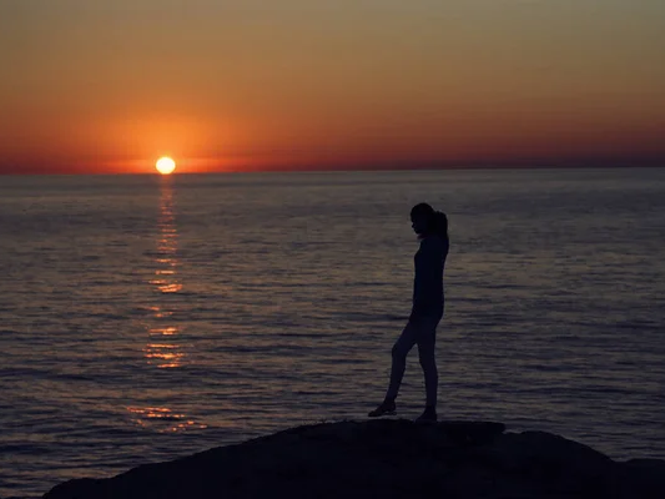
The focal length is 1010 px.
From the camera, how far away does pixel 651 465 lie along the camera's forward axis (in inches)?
451

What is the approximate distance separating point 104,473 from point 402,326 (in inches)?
832

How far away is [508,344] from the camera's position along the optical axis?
37354 mm

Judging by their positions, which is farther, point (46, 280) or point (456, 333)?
point (46, 280)

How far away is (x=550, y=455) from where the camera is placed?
444 inches

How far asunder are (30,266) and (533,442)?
67165 mm

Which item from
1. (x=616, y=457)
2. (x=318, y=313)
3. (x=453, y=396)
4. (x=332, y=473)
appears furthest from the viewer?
(x=318, y=313)

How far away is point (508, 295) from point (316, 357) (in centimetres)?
1965

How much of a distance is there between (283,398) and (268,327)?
13251 millimetres

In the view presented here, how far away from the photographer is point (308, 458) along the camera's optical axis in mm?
11130

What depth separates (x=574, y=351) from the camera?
3611 centimetres

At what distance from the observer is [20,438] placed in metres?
25.2

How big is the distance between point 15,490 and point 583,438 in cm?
1325

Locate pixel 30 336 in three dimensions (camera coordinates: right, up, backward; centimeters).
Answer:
(-1210, -348, -4044)

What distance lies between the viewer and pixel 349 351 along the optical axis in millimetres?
35889

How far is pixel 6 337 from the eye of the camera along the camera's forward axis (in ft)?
131

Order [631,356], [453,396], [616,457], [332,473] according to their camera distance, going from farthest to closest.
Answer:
[631,356]
[453,396]
[616,457]
[332,473]

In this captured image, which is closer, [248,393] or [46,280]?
[248,393]

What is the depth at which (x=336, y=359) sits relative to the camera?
34.2m

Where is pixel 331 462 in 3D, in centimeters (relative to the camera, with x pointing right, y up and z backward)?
(-1, -231, -1103)

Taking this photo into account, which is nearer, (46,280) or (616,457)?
(616,457)

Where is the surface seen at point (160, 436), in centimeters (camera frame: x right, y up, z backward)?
(-431, -467, -2533)

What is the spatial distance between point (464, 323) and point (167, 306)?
15.8m
